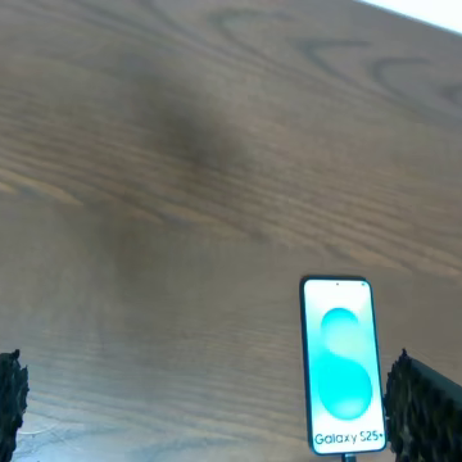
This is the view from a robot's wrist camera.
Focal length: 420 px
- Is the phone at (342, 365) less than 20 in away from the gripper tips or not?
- Yes
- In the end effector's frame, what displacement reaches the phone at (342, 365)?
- Right 4.9 in, then down 8.4 in, then forward 8.9 in
